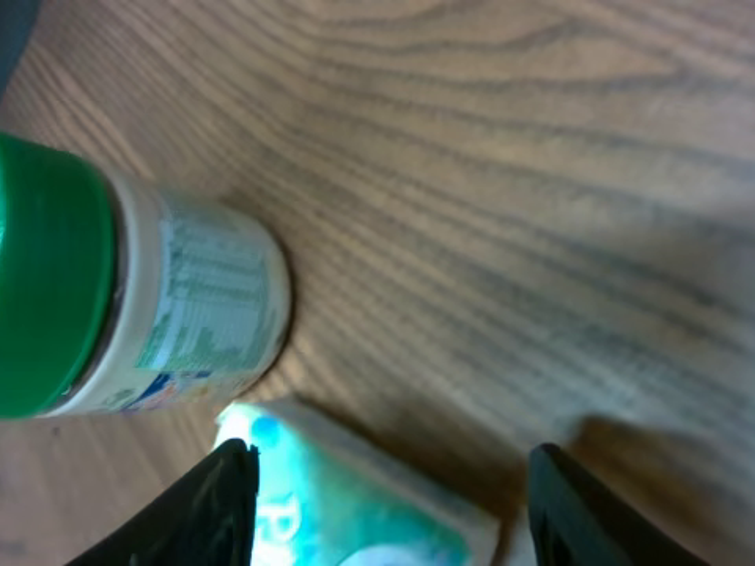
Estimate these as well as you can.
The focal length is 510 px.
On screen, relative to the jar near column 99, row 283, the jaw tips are lower.
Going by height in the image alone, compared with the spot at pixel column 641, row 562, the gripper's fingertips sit higher.
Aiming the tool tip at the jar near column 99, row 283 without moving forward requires 6 cm to the left and 3 cm up.
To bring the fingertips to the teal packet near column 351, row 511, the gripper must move 1 cm to the left, 2 cm down and 1 cm forward.
